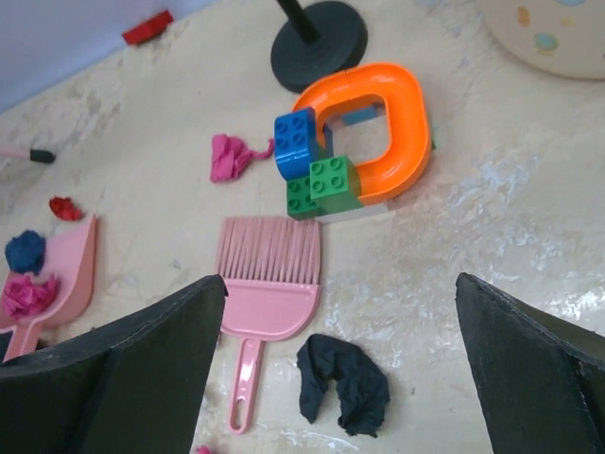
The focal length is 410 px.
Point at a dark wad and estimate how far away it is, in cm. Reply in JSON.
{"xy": [343, 381], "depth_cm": 31.1}
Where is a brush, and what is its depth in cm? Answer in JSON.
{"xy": [268, 283], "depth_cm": 37.4}
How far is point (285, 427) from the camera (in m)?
0.337
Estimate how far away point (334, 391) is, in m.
0.330
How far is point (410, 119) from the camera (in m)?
0.335
